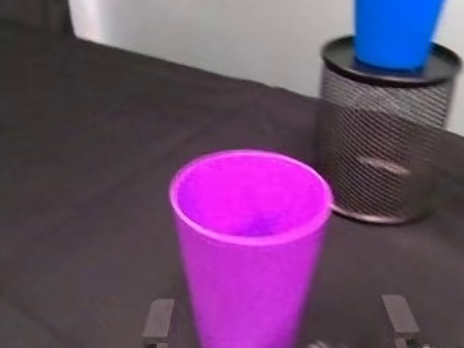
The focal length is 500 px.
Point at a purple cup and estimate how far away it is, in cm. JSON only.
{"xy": [251, 209], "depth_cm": 23.5}
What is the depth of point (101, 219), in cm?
31.7
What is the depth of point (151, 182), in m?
0.356
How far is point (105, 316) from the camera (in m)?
0.247
